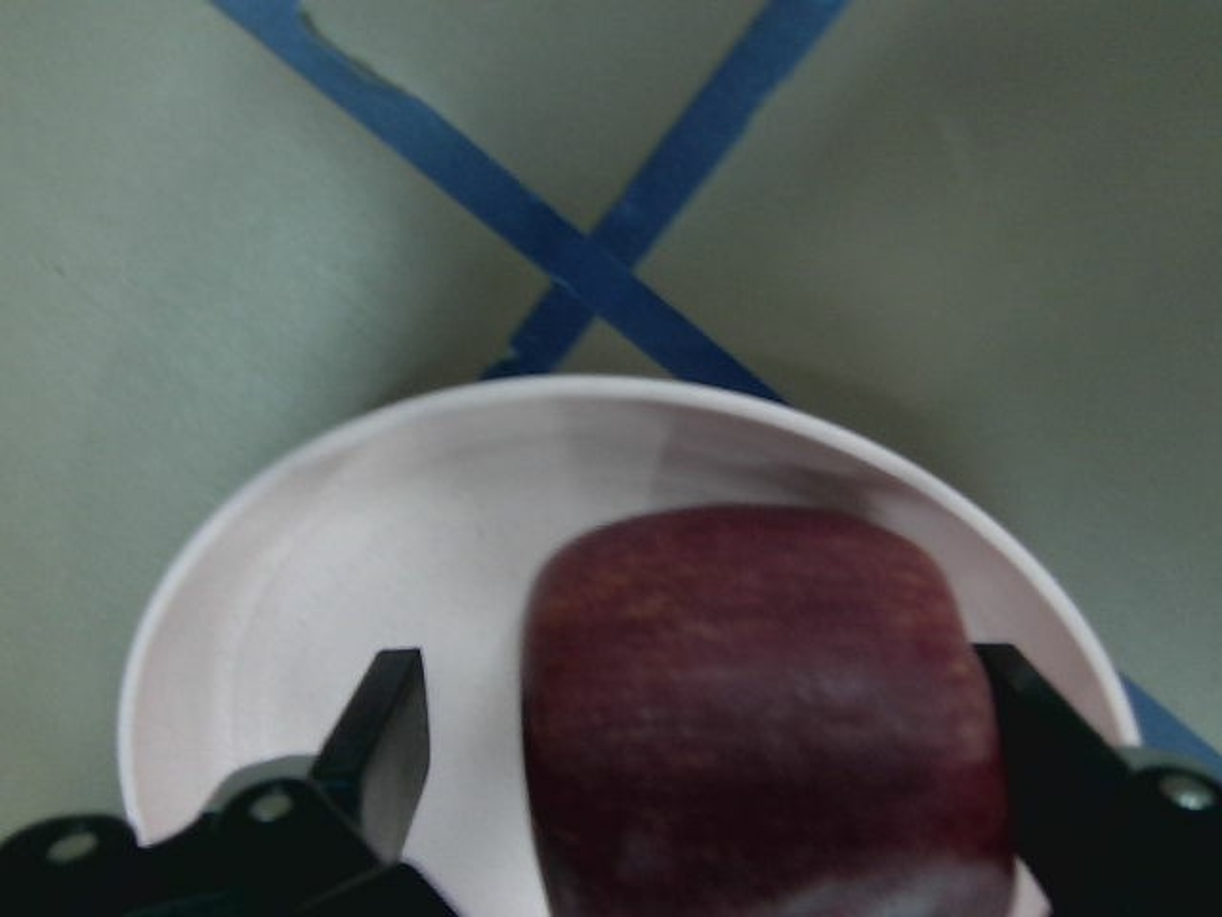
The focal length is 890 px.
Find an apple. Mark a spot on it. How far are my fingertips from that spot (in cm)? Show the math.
Where the fingertips would meet: pixel (691, 672), depth ≈ 15.9 cm
Apple: pixel (760, 730), depth ≈ 10.9 cm
Forward = object depth - fingertip depth = 10.9 - 15.9 = -5.0 cm
Right of the fingertips ≈ 0.5 cm
Down from the fingertips ≈ -0.5 cm
Total distance = sqrt(forward^2 + right^2 + down^2) = sqrt((-5.0)^2 + 0.5^2 + (-0.5)^2) = 5.0 cm
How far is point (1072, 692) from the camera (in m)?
0.152
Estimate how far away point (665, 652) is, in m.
0.113
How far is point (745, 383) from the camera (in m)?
0.163
